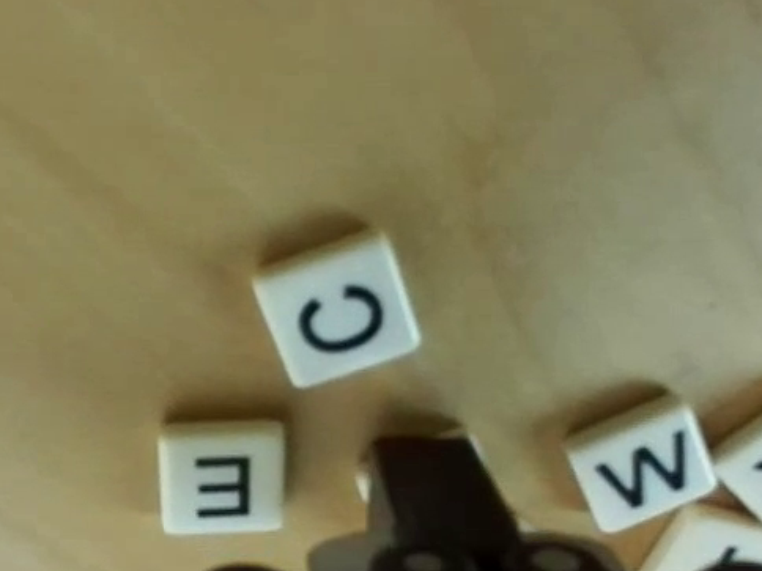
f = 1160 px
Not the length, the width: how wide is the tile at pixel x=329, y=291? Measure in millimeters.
19
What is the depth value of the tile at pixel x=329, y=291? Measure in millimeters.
152
